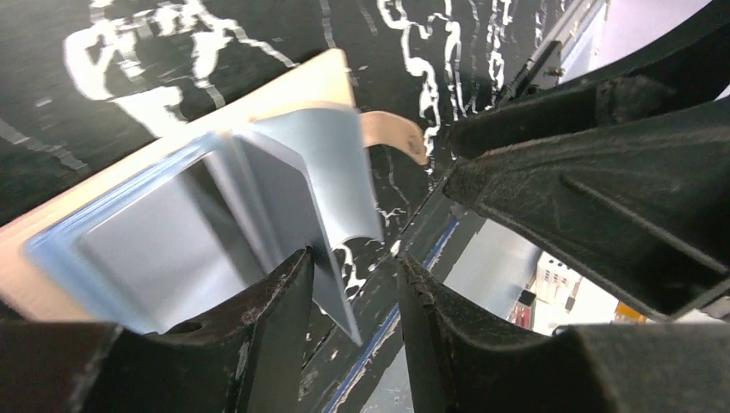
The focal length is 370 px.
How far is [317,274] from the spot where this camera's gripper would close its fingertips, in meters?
0.02

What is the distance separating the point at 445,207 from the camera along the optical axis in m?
0.34

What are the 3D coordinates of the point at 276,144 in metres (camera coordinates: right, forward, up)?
(-0.030, 0.137, 0.024)

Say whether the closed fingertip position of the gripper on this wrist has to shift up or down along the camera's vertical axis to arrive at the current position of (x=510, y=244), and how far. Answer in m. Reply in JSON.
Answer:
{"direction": "down", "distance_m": 0.034}

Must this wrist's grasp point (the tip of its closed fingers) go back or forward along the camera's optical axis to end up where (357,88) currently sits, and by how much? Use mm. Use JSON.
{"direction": "forward", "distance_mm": 58}

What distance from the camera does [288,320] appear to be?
95mm

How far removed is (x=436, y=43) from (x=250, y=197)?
171mm

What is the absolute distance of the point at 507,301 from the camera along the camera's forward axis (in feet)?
2.21

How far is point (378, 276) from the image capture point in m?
0.29

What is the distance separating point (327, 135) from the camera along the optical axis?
16.4 centimetres

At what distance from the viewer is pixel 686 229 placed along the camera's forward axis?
0.360 feet

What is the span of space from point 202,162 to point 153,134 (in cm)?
1.9

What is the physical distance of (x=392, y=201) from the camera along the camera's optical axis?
0.894 ft

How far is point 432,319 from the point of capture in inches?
3.09

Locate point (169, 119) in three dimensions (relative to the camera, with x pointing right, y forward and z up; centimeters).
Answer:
(-7.0, 13.7, 3.4)

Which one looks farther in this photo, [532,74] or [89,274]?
[532,74]

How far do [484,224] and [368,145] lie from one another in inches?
10.21

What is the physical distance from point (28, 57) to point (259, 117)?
0.242 ft

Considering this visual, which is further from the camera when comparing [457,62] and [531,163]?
[457,62]

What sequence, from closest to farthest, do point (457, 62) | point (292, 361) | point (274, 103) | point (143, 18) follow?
point (292, 361), point (143, 18), point (274, 103), point (457, 62)

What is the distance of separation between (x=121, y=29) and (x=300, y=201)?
0.08 m

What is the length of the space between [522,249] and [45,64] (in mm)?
647

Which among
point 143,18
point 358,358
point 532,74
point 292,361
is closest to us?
point 292,361

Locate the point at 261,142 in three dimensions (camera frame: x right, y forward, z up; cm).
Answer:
(-3.6, 14.0, 2.5)

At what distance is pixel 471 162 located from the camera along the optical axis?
0.12 metres

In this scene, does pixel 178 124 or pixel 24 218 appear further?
pixel 178 124

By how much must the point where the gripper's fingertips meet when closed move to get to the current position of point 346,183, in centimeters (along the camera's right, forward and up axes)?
(-0.3, 3.3, 3.1)
